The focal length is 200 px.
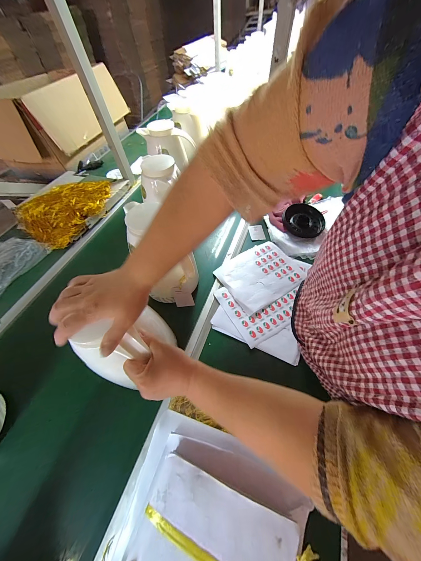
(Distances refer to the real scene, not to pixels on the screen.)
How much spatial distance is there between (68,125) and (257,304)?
46.53 inches

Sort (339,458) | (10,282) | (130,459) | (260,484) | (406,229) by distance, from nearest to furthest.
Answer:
(406,229) < (339,458) < (260,484) < (130,459) < (10,282)

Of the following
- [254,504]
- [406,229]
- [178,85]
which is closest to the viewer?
[406,229]

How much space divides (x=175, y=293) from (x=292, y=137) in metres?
0.410

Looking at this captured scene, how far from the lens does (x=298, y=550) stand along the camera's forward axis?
9.70 inches

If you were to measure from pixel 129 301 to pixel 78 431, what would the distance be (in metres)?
0.408

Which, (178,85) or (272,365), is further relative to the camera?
(178,85)

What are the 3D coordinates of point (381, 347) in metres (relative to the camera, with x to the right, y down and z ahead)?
(0.166, 0.065, 0.193)

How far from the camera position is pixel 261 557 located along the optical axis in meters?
0.241

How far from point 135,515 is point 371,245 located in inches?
18.49

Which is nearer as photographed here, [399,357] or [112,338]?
[399,357]

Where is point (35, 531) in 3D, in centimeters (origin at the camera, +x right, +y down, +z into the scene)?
(-32.3, 46.6, 36.9)

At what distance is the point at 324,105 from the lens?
16.0 cm

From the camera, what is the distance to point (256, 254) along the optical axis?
0.647 metres

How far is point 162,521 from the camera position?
25.9 centimetres

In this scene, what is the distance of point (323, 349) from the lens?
0.301 meters

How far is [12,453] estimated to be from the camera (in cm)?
42.0

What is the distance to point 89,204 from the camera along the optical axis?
0.738 metres

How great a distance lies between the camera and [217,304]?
1.843 ft

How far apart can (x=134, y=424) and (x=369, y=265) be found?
52.6 centimetres

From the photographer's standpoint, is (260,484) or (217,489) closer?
(217,489)

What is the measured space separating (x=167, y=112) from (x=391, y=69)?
1.854 metres

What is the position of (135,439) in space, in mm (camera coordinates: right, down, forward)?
(-157, 333, 417)
